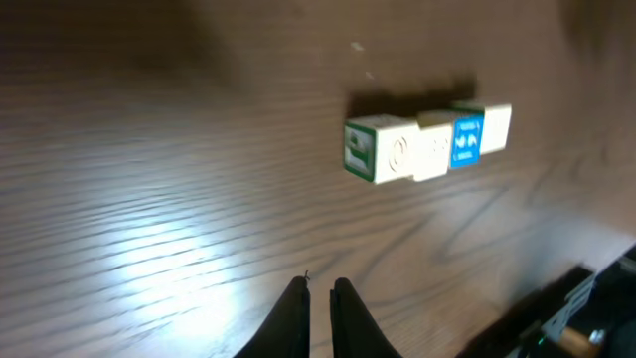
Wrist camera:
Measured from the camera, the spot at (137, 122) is 5.2 inches away.
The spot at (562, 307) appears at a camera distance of 17.5 inches.
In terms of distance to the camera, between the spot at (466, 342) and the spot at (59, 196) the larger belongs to the spot at (466, 342).
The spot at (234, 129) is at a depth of 6.1 inches.
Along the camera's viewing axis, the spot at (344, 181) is 7.9 inches out.
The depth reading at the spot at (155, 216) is 5.8 inches.
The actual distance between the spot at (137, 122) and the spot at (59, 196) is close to 1.6 inches.
